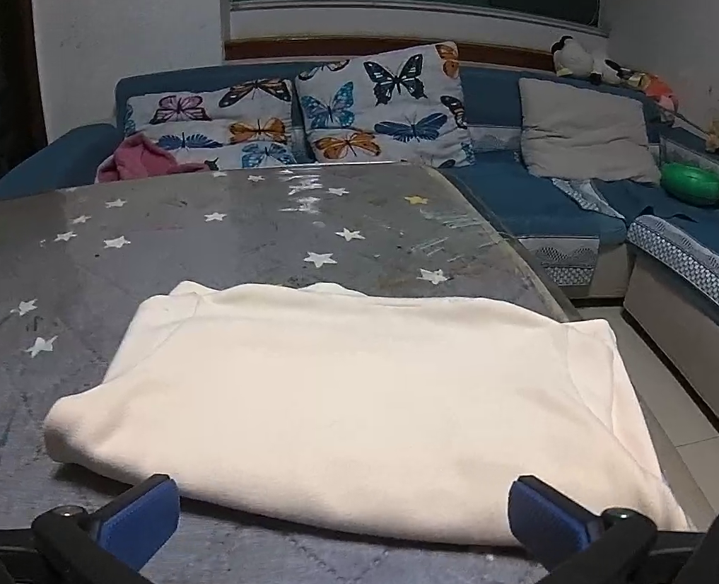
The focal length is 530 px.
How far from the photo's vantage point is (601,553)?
6.9cm

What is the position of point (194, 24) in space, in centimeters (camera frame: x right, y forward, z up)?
(-63.0, 179.6, 106.7)

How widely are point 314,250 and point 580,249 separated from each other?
1302 mm

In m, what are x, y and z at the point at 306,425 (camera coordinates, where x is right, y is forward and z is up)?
(-0.021, 0.199, -0.052)

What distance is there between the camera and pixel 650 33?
7.079 ft

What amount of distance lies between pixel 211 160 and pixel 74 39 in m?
0.902

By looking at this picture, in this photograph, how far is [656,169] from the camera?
6.018ft

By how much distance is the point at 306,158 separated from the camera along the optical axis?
74.88 inches

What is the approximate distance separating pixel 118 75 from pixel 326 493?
83.55 inches

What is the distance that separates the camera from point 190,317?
0.880 feet

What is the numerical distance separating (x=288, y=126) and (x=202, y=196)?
4.515ft

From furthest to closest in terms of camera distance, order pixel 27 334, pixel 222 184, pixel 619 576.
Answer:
pixel 222 184
pixel 27 334
pixel 619 576

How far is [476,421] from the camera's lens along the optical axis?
7.79 inches

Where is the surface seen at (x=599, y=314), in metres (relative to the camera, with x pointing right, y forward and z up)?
(0.780, 1.584, -0.057)

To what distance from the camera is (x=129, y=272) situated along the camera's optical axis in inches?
15.03

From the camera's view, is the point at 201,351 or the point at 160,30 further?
the point at 160,30

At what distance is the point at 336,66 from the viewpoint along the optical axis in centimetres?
177.4

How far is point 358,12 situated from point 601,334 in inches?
95.28

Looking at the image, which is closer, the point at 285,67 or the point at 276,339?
the point at 276,339

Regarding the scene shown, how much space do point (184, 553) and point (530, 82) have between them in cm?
212.6

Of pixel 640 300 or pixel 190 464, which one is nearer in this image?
pixel 190 464

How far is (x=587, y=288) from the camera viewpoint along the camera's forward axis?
156.8 centimetres

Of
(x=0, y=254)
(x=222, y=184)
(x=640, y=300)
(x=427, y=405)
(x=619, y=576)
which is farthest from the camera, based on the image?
(x=640, y=300)
